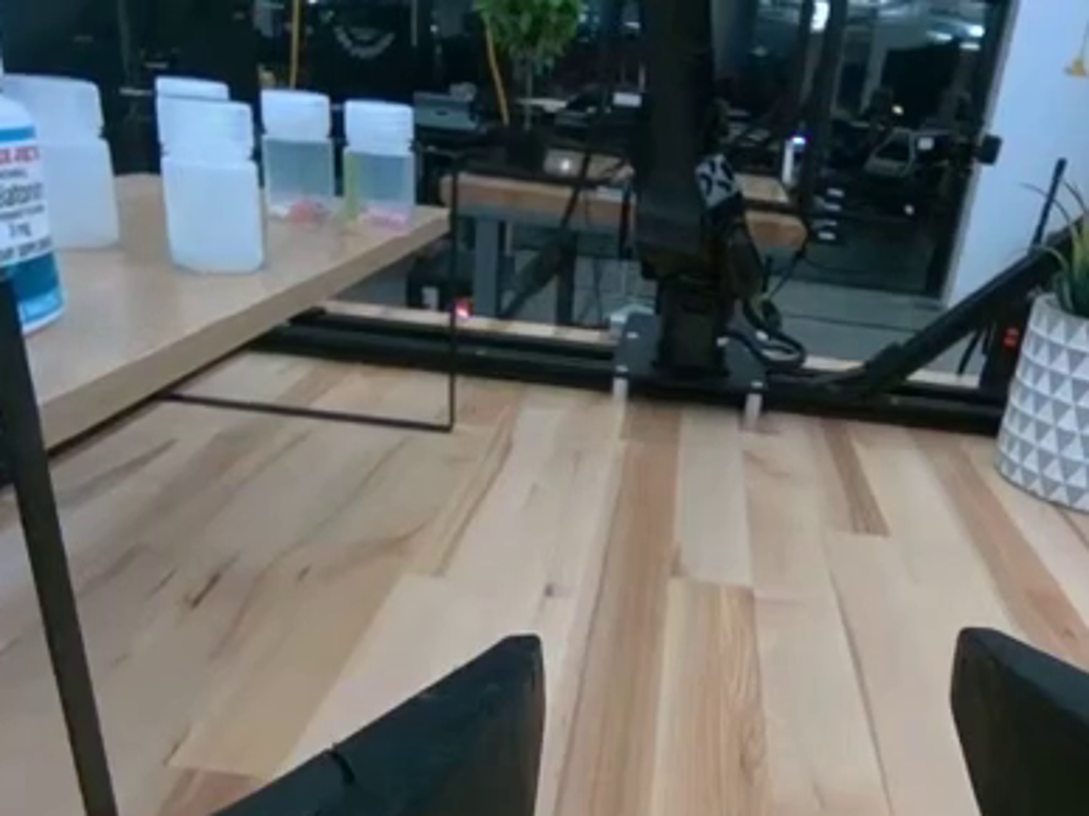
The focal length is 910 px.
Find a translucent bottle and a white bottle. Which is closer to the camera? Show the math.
Translucent bottle: at (296, 111), depth ≈ 42.7 cm
White bottle: at (209, 164), depth ≈ 34.7 cm
Comparison: 34.7 < 42.7
Answer: white bottle
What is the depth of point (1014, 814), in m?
0.091
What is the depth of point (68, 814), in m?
0.290
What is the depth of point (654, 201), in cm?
66.9
